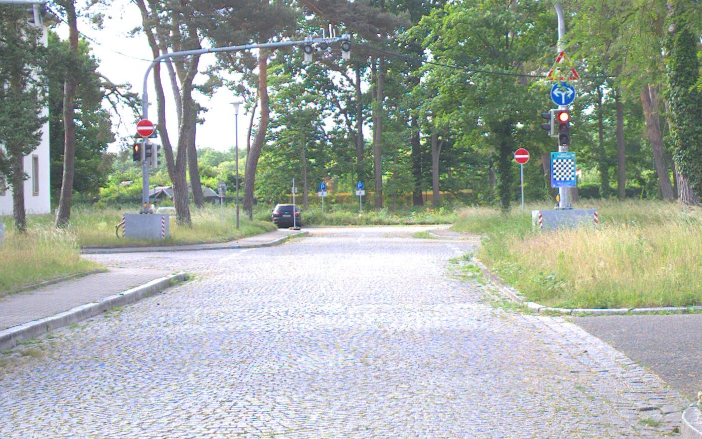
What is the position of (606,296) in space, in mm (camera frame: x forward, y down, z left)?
(23118, 1021, -3420)

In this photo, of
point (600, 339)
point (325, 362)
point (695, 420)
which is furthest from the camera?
point (600, 339)

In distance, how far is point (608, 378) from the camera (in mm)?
15015

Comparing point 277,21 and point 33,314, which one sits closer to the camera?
point 33,314

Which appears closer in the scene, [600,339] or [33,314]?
[600,339]

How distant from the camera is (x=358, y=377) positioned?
47.7 feet

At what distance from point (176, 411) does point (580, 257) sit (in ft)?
45.3

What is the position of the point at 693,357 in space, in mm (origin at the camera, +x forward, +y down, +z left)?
(16031, 1273, -3188)

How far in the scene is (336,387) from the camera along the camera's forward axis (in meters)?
13.7

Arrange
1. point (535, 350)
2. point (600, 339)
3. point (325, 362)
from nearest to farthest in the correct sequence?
point (325, 362)
point (535, 350)
point (600, 339)

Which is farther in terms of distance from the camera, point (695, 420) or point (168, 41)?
point (168, 41)

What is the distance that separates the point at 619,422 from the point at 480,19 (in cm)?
5795

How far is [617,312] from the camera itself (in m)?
22.6

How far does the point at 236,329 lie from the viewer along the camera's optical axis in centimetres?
1980

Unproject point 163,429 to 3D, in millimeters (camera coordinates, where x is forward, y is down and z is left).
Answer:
(11543, 1387, 1249)

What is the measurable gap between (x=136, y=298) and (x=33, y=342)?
743cm

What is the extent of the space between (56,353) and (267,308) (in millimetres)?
6362

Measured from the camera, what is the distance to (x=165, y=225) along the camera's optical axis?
2311 inches

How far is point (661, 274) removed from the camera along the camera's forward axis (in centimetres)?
2487

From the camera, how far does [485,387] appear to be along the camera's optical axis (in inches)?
544

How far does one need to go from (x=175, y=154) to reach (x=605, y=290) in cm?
3741

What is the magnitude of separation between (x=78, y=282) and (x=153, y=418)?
1843 centimetres

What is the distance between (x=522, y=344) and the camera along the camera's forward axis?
17.8 m
